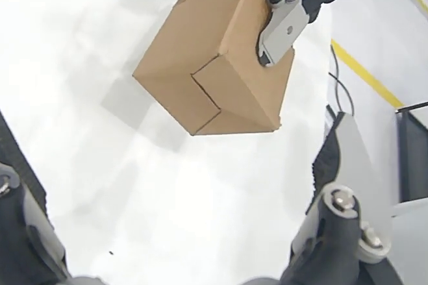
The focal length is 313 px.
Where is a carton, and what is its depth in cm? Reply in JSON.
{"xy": [214, 58], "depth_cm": 17.8}
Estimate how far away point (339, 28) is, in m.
1.96
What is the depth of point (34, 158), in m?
0.26
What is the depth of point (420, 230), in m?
0.48
